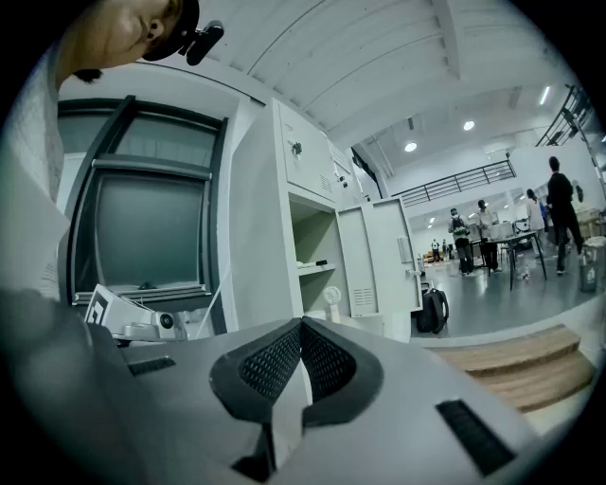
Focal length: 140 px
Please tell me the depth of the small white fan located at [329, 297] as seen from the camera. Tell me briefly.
That's 458 mm.
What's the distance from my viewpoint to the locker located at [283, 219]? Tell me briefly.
About 340 mm.
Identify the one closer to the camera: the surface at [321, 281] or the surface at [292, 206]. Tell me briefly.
The surface at [292, 206] is closer.
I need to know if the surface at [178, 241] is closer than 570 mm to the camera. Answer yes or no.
no
